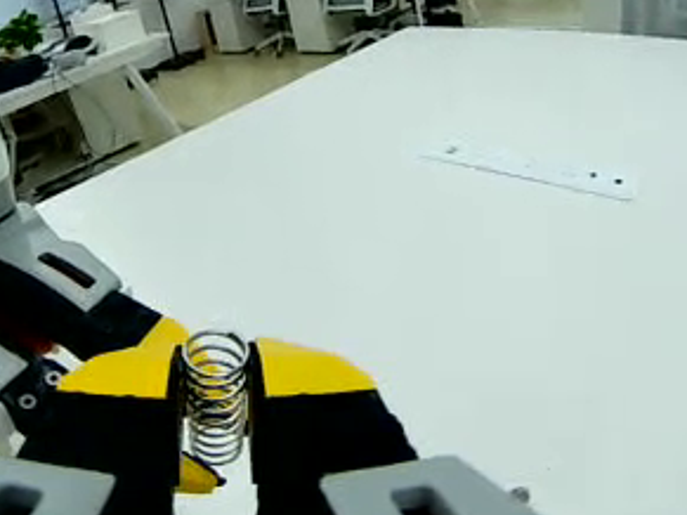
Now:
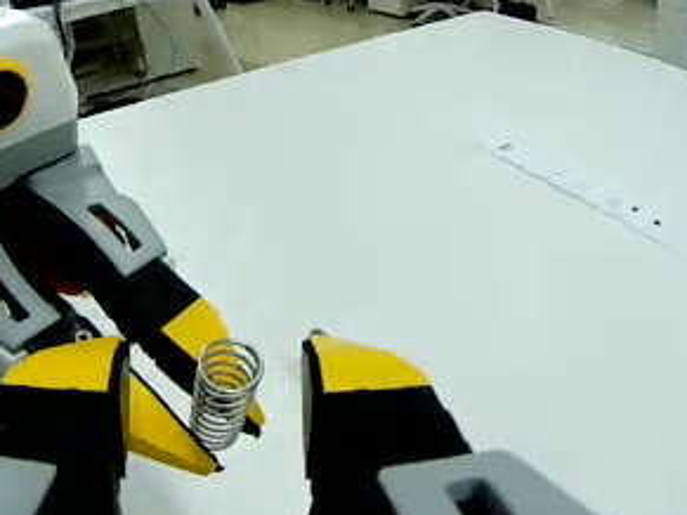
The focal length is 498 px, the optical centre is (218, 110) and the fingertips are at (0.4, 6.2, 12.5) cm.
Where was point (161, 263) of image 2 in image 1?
[119, 294]
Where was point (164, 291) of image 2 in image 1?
[126, 318]
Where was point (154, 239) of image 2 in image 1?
[107, 274]
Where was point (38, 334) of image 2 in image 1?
[9, 383]
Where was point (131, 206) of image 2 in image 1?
[78, 249]
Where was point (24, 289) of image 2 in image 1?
out of view
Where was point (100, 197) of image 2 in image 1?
[47, 246]
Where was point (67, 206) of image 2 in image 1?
[17, 260]
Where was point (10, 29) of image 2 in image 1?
out of view
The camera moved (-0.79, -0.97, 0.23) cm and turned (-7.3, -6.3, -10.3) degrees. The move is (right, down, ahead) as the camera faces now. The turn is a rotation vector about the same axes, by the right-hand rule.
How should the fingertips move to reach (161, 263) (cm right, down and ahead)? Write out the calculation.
In image 1: (119, 294)
Lens distortion: too large to triangulate
Depth ~ 17.2 cm
Right of the camera ~ -2.0 cm
Down from the camera ~ 5.5 cm
Offset = (right, down, depth) - fingertips = (-2.0, 5.5, 17.2) - (0.4, 6.2, 12.5) = (-2.4, -0.7, 4.7) cm
If I closed now, would that point be between the fingertips? no
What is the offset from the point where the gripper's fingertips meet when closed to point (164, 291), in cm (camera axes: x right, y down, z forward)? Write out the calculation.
In image 1: (126, 318)
Lens distortion: too large to triangulate
Depth ~ 16.3 cm
Right of the camera ~ -1.9 cm
Down from the camera ~ 6.3 cm
Offset = (right, down, depth) - fingertips = (-1.9, 6.3, 16.3) - (0.4, 6.2, 12.5) = (-2.3, 0.1, 3.8) cm
If I closed now, would that point be between the fingertips? no
